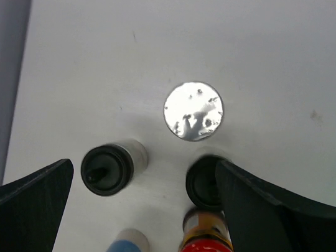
> I'm wondering how far the silver cap located at (193,111) is from pixel (235,53). A rough figure will do.
18 cm
> Guess how far the silver cap located at (193,111) is from the lens. A rough figure will do.
23 cm
> Can you tell how far pixel (223,154) is from the camera? A rough figure will do.
37 cm
> What distance separates pixel (108,211) from the camera? A rough figure will do.
40 cm
> Tell me the distance between pixel (210,158) and pixel (223,154). A rough figure will do.
11 cm
> What is the distance between the camera and pixel (210,158)? A rough figure will do.
27 cm
> Guess how far pixel (235,53) is from the lens. A rough figure will do.
37 cm
> Compute the depth of pixel (223,37) in camera coordinates. A rough figure will do.
37 cm
